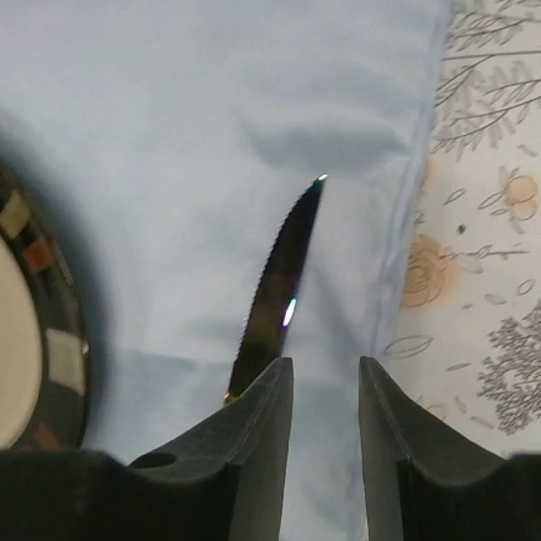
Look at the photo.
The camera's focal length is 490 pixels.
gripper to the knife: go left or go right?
Left

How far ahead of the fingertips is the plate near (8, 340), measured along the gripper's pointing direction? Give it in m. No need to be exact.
0.05 m

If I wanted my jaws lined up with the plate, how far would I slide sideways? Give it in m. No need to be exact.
Left 0.15 m

